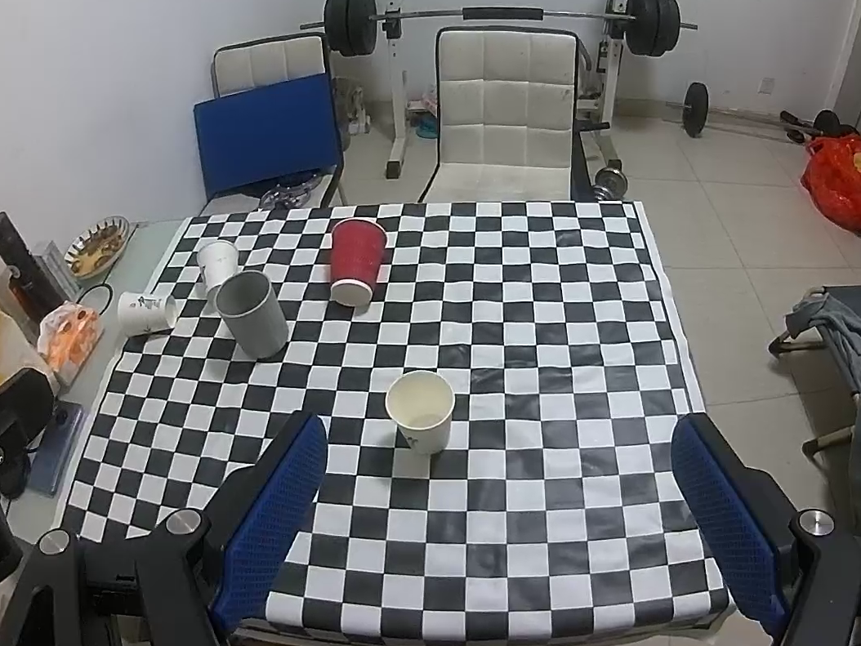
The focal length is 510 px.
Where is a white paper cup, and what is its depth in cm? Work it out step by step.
Location: (422, 411)
Opposite edges: (403, 374), (446, 443)
Span in the image = √((446 − 403)² + (443 − 374)²) = 81 px
True span ≈ 9.8 cm
Depth = focal length × true span ÷ span in the image = 510 × 9.8 ÷ 81 = 61.7 cm
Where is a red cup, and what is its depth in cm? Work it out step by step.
Location: (357, 262)
Opposite edges: (330, 259), (381, 267)
Span in the image = √((381 − 330)² + (267 − 259)²) = 52 px
True span ≈ 8.2 cm
Depth = focal length × true span ÷ span in the image = 510 × 8.2 ÷ 52 = 80.4 cm
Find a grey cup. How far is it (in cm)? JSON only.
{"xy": [251, 313], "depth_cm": 63.6}
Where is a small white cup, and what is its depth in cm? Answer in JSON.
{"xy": [218, 264], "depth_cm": 76.0}
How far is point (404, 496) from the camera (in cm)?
57.1
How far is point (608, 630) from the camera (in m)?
0.46
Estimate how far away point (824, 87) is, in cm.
261.3
